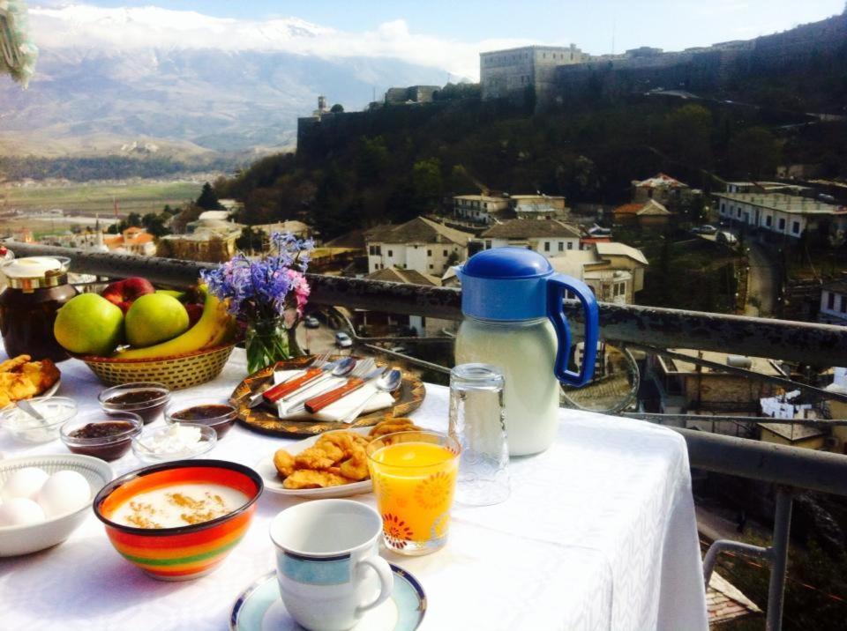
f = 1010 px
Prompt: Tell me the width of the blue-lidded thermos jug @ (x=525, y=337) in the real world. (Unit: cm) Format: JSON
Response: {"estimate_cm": 15.2}

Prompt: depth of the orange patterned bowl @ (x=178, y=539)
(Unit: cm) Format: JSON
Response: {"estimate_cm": 87.0}

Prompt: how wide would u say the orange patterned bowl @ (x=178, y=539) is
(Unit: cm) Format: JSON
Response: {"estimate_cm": 13.9}

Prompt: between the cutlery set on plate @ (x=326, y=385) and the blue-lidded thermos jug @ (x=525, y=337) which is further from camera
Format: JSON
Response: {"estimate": "cutlery set on plate"}

